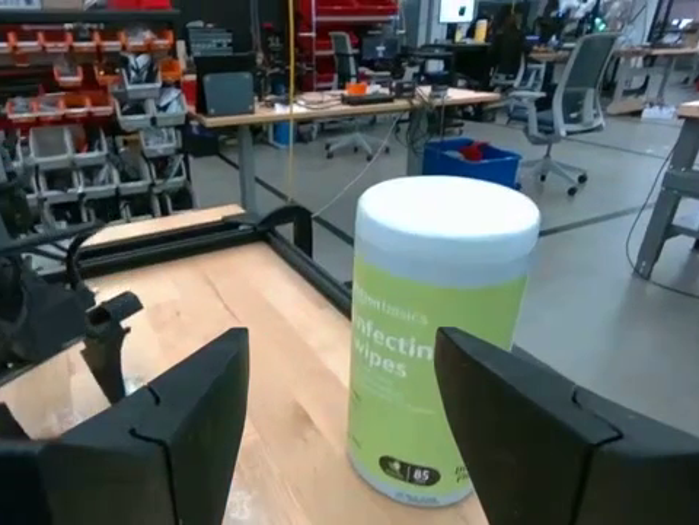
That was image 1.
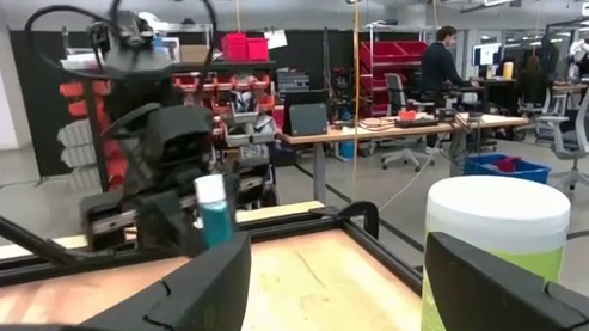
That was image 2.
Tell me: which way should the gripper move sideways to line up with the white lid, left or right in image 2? Right.
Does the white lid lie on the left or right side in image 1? Right.
